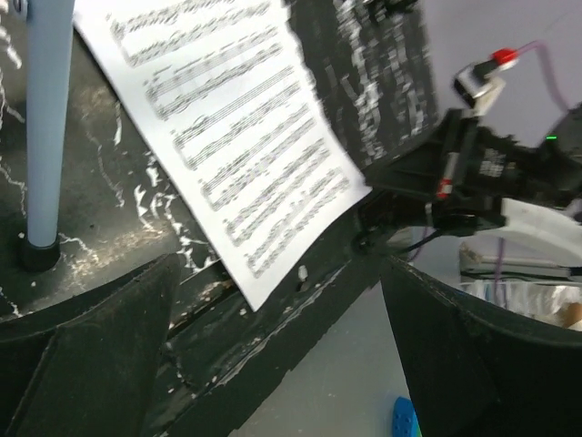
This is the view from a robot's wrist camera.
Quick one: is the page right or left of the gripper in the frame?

Left

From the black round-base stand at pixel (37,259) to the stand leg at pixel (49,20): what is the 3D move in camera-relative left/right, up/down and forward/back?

Right 6.6 cm; up 8.6 cm; back 9.0 cm

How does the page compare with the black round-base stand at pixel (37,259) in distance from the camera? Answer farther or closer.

Farther

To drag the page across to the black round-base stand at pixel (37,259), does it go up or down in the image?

Down

